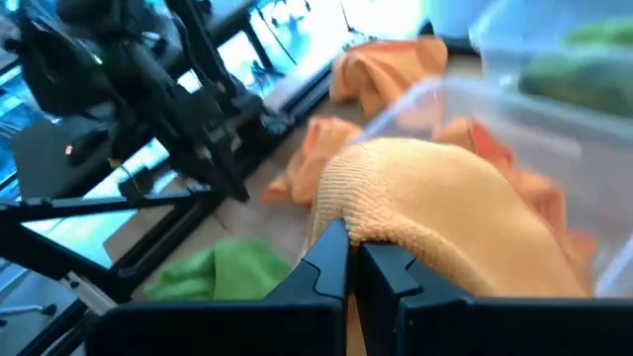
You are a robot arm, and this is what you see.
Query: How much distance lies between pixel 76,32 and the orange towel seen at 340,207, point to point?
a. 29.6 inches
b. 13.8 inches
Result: b. 13.8 inches
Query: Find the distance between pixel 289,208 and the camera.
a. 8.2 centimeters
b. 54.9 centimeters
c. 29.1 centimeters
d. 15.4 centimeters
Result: b. 54.9 centimeters
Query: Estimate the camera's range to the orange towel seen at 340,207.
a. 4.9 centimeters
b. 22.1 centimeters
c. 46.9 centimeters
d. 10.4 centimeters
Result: d. 10.4 centimeters
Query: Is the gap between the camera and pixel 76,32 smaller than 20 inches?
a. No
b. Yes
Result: b. Yes
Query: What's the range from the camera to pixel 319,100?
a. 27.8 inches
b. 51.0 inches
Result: a. 27.8 inches
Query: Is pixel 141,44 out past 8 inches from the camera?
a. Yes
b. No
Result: a. Yes
